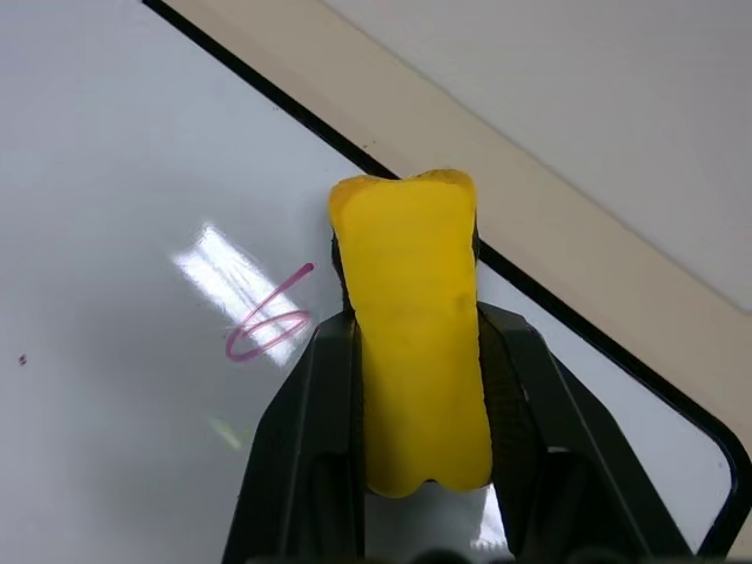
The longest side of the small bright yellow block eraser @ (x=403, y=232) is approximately 6 cm.
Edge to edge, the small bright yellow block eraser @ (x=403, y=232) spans 2 cm.
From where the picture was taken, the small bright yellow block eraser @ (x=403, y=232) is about 9 cm away.
